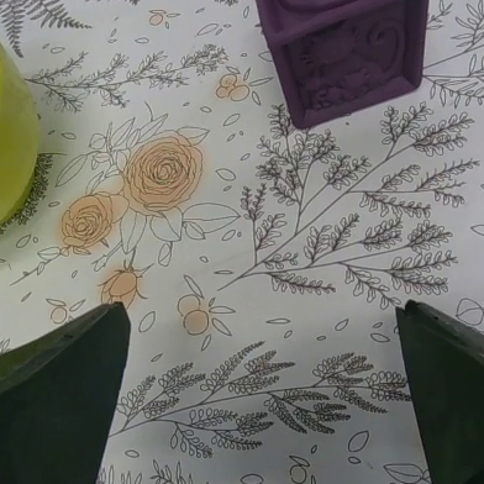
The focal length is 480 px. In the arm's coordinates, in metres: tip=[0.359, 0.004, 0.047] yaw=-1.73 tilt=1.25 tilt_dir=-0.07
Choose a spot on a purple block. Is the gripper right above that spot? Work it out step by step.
Purple block: pixel (342, 16)
Going straight down, the gripper lands at: (287, 334)
Offset right in the picture: about 0.032 m
Offset up in the picture: about 0.091 m
Picture right, in the arm's axes = (cos(yaw), sin(yaw)) = (cos(-1.73), sin(-1.73)) = (-0.159, -0.987)
Picture up, in the arm's axes = (-sin(yaw), cos(yaw)) = (0.987, -0.159)
Move = offset right * picture right + offset up * picture up = 0.032 * (-0.159, -0.987) + 0.091 * (0.987, -0.159) = (0.085, -0.046) m
Target = tip + move = (0.359, 0.004) + (0.085, -0.046) = (0.444, -0.042) m
Length of the move = sqrt(0.085^2 + (-0.046)^2) = 0.097 m
Lined up (within 0.02 m)? 0.097 >= 0.02, so no
